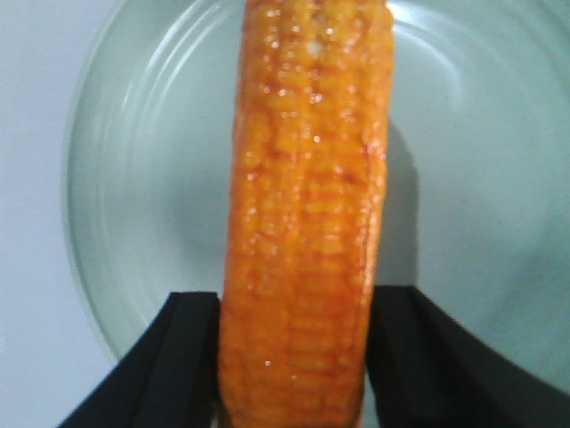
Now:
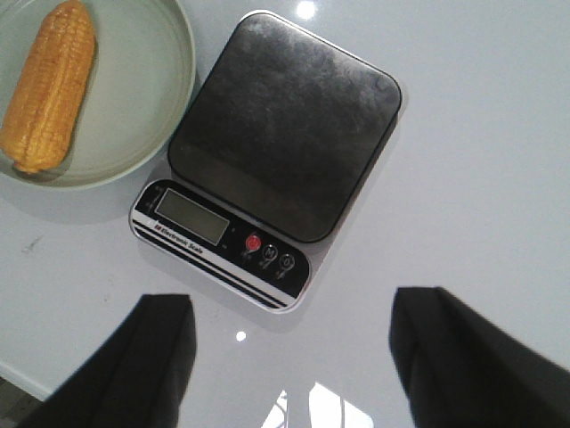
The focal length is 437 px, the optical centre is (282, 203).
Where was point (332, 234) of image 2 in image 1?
out of view
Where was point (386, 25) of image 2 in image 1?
out of view
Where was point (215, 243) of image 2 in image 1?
out of view
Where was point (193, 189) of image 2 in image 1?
out of view
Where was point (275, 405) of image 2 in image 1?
out of view
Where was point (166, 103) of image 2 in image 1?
out of view
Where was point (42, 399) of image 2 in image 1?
out of view
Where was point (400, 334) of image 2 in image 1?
on the gripper
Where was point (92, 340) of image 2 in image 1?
out of view
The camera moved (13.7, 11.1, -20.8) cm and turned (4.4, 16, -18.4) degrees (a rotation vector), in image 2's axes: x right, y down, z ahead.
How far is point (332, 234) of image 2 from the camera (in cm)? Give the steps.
In image 1: out of view, so can't triangulate
Depth by eye ≈ 32.5 cm
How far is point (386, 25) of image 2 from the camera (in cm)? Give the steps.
In image 1: out of view, so can't triangulate
Depth by eye ≈ 36.8 cm
